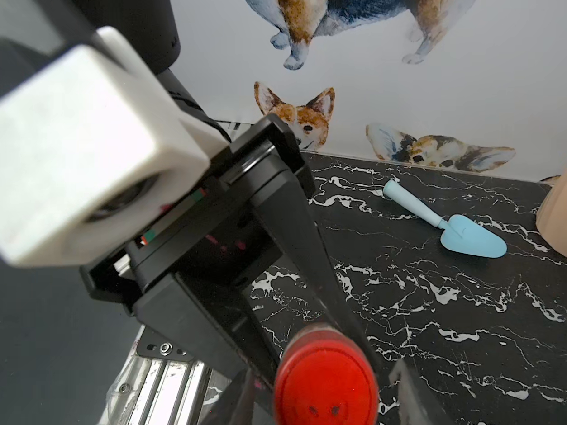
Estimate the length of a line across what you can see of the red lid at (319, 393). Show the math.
Real span ~ 3.0 cm
Edges: (273, 393), (378, 393)
Span in the image = 378 - 273 = 105 px
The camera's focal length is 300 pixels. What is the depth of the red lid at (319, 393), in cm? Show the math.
Depth = focal length * real span / span in the image = 300 * 3.0 / 105 = 8.6 cm
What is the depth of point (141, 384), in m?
0.335
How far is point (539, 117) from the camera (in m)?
0.519
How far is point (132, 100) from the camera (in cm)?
5.2
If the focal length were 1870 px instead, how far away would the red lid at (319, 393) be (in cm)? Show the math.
Depth = focal length * real span / span in the image = 1870 * 3.0 / 105 = 53.4 cm
